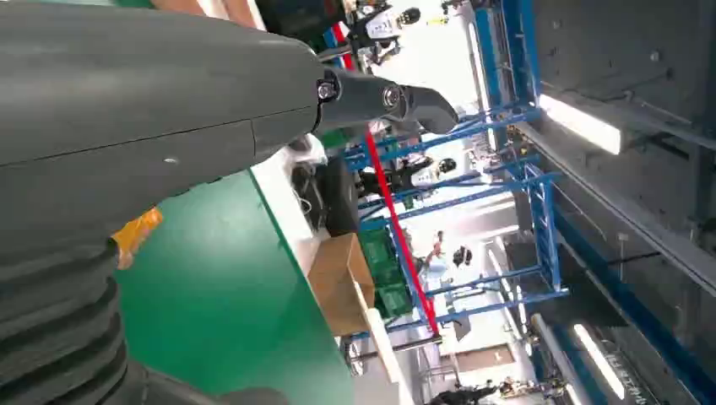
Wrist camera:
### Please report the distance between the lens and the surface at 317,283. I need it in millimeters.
~952 millimeters

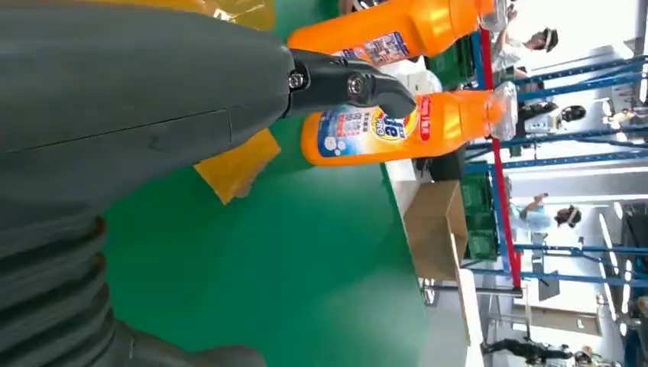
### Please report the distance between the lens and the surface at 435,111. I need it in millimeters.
~406 millimeters

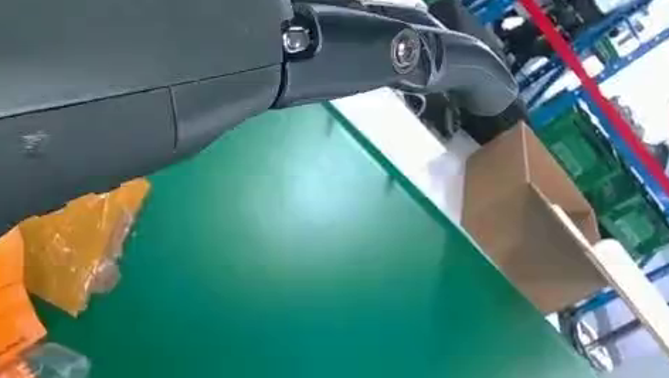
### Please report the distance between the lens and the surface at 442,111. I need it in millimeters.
~921 millimeters

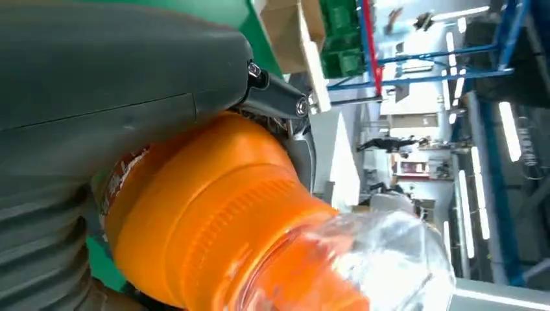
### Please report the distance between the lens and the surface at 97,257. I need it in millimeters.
~351 millimeters

